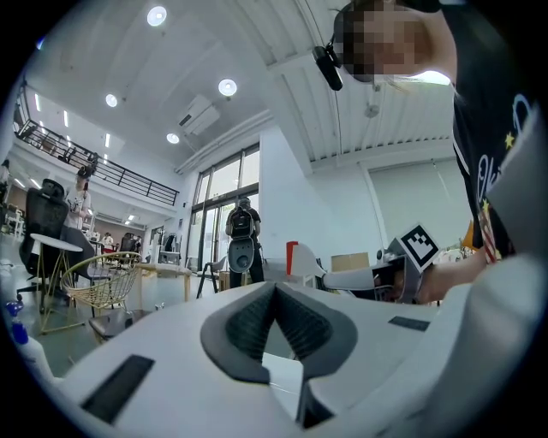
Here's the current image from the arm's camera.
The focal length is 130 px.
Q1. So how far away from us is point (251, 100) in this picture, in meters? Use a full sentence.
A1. The distance between the lens and point (251, 100) is 3.230 m.

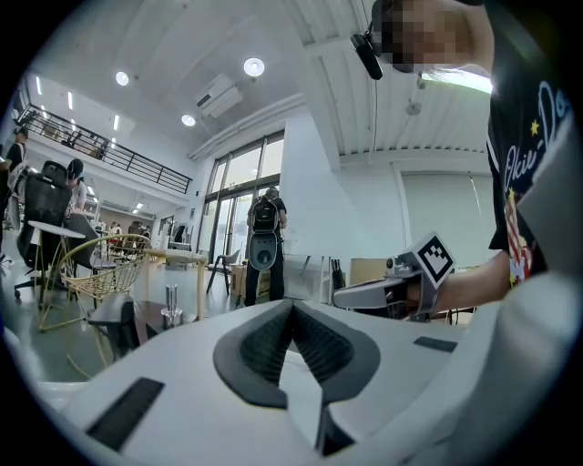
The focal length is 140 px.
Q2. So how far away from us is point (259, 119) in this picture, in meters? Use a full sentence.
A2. The distance between the lens and point (259, 119) is 3.529 m.

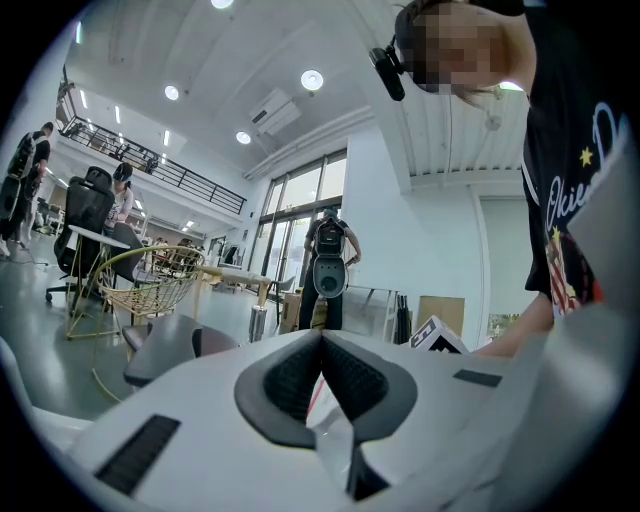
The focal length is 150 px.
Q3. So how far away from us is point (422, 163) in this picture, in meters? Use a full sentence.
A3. The distance between the lens and point (422, 163) is 1.841 m.

